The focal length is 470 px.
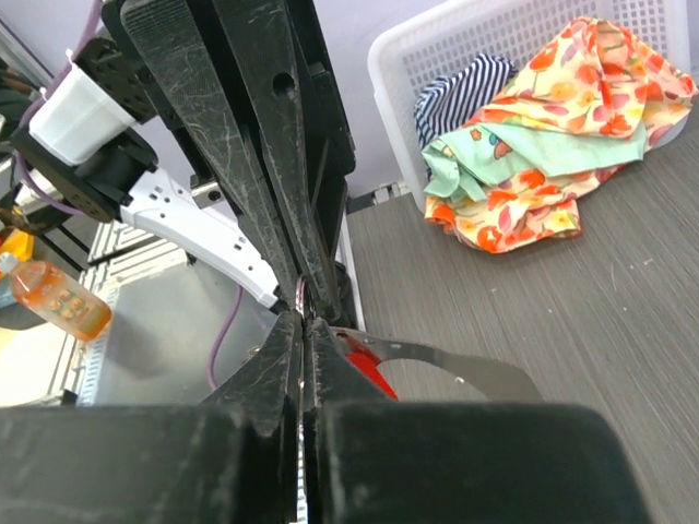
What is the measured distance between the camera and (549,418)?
35mm

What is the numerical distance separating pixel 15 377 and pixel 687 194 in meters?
1.722

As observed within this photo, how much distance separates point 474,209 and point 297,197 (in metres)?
0.495

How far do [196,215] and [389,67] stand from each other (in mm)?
315

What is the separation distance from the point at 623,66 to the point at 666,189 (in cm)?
15.6

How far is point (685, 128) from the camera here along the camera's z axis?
0.640m

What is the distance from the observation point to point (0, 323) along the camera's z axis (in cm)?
235.1

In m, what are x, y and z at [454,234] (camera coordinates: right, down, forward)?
(0.144, -0.038, 0.668)

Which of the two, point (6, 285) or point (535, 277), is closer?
point (535, 277)

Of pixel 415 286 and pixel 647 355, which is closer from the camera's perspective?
pixel 647 355

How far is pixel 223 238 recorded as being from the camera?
0.500m

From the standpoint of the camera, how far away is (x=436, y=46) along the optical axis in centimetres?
61.7

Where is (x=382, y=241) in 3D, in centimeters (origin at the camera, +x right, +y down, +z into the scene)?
(4.8, -3.0, 71.0)

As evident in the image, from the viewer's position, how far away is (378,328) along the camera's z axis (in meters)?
0.624

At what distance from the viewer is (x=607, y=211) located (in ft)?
1.992

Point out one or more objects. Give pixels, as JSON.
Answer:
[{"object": "red key", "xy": [366, 369]}]

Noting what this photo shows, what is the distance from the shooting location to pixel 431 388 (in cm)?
55.0

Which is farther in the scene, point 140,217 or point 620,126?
point 620,126
